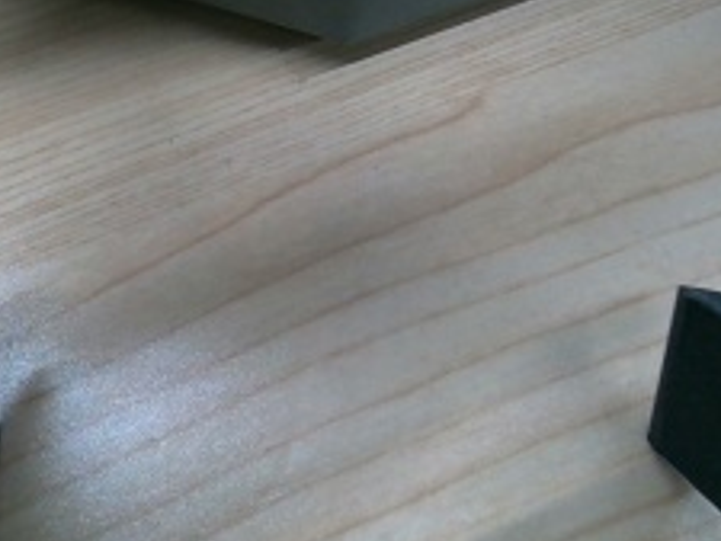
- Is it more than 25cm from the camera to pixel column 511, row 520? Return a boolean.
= false
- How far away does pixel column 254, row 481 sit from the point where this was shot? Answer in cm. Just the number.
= 11.8
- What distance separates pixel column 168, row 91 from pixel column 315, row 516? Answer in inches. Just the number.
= 3.9
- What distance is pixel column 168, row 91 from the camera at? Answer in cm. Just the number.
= 15.7
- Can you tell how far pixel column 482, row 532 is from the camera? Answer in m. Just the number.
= 0.120
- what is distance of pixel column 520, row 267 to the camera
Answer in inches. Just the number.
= 5.8
